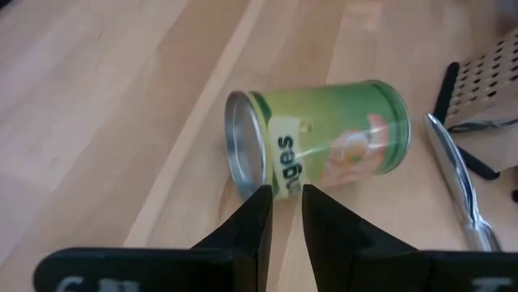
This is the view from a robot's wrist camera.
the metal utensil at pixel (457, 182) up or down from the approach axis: down
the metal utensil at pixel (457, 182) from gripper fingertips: 20 cm
